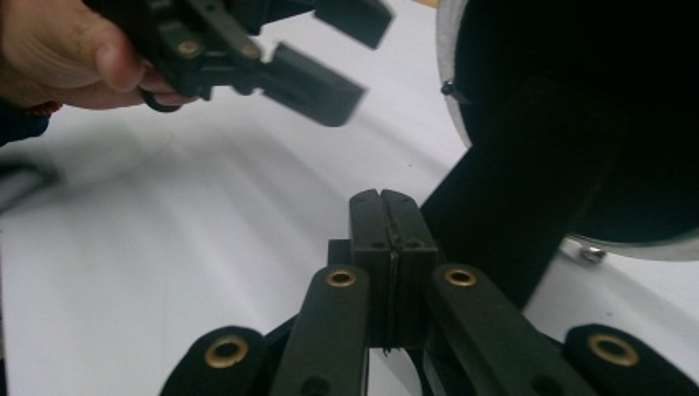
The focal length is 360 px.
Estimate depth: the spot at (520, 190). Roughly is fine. It's 119 mm away.
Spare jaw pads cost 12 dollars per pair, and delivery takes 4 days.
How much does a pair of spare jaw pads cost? A pair of spare jaw pads costs 12 dollars.
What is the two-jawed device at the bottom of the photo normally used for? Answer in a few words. Gripping and holding objects
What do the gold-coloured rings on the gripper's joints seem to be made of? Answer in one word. Metal
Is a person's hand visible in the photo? Yes, it is.
